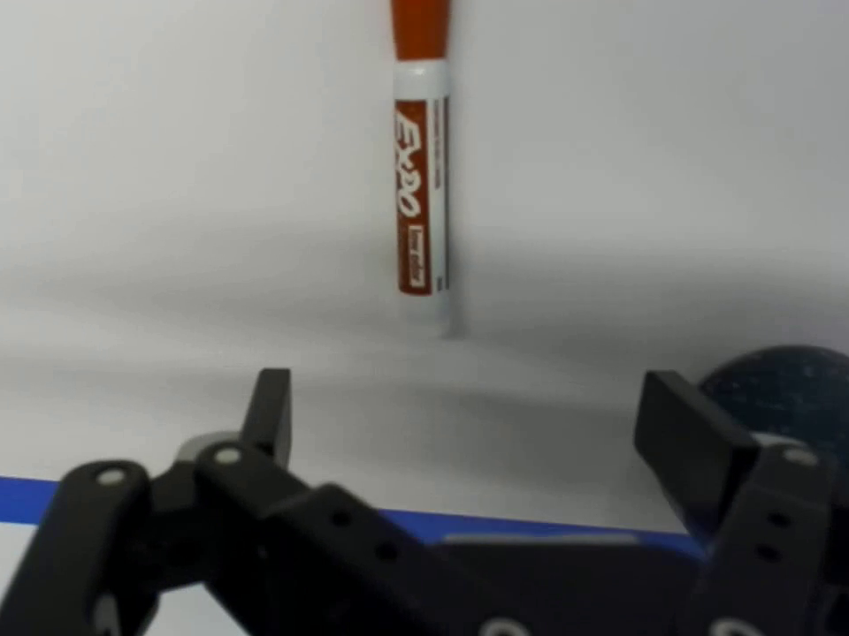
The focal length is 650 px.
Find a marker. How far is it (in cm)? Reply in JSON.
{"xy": [428, 241], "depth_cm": 21.8}
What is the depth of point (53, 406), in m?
0.246
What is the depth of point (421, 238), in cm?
21.7
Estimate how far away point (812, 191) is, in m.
0.229
